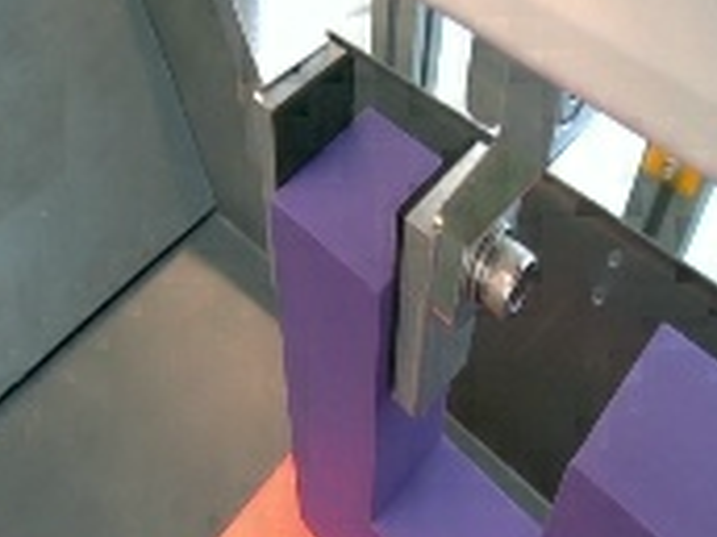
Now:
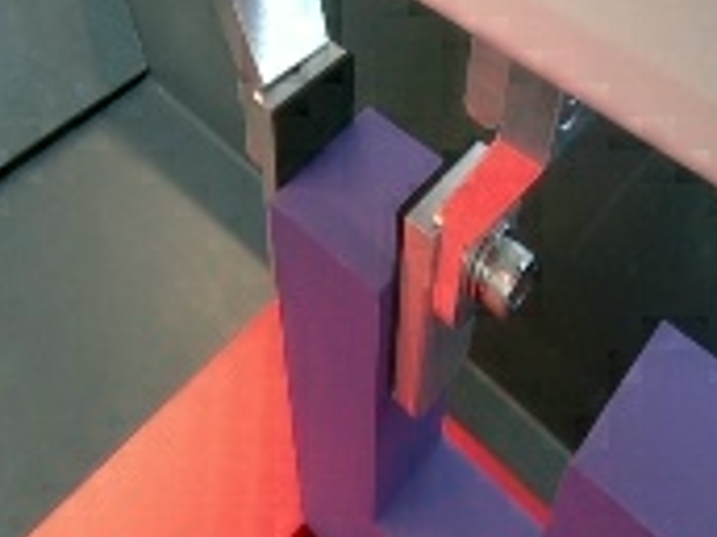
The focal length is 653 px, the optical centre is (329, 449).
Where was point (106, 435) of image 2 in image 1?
[222, 476]
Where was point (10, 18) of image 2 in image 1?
[124, 180]
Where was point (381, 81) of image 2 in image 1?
hidden
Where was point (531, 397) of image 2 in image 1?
[492, 442]
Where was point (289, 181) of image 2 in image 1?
on the gripper
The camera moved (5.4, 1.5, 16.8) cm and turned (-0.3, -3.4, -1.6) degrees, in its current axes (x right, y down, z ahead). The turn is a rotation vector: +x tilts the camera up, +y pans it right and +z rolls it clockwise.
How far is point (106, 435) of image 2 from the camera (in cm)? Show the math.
Same point in image 1: (222, 476)
Lens distortion: small
Corrected for the turn = (222, 476) rotated by (0.3, 3.4, 1.6) degrees = (261, 470)
Disparity in x = 261 - 106 = 155 px
Pixels from centre = 261 - 329 = -68 px
Depth = (focal length * move right - pixels from centre * move ahead) / disparity = (653 * 5.4 - (-68) * 16.8) / 155 = (3526.2 - (-1142.4)) / 155 = 4668.6 / 155 = 30.1 cm
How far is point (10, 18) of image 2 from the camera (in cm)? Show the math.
Same point in image 1: (124, 180)
Lens distortion: small, but non-square pixels can throw off triangulation
Depth by eye: about 37.7 cm
